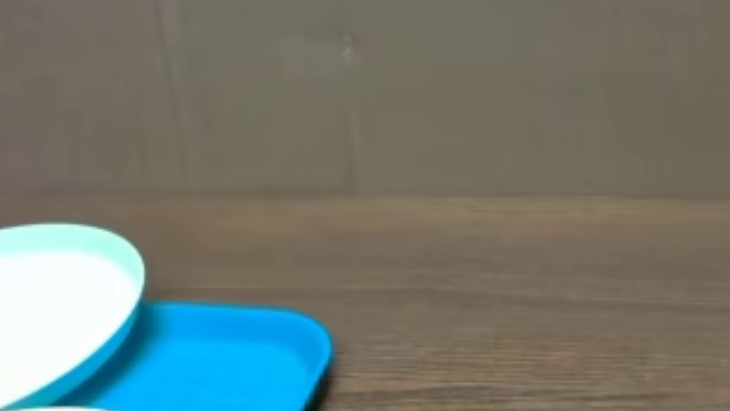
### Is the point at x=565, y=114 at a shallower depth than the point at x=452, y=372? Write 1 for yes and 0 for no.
0

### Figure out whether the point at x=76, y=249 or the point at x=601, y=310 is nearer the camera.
Of the point at x=601, y=310 and the point at x=76, y=249, the lower depth value goes to the point at x=601, y=310.

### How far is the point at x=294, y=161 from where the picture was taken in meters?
From the lens, the point at x=294, y=161 is about 0.668 metres away.

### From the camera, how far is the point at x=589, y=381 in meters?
Measured from the camera, the point at x=589, y=381 is 0.394 metres away.

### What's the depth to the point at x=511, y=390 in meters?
The estimated depth of the point at x=511, y=390 from the camera is 0.395 metres.

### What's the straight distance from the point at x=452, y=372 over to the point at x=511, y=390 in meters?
Between the point at x=452, y=372 and the point at x=511, y=390, the distance is 0.036 metres.

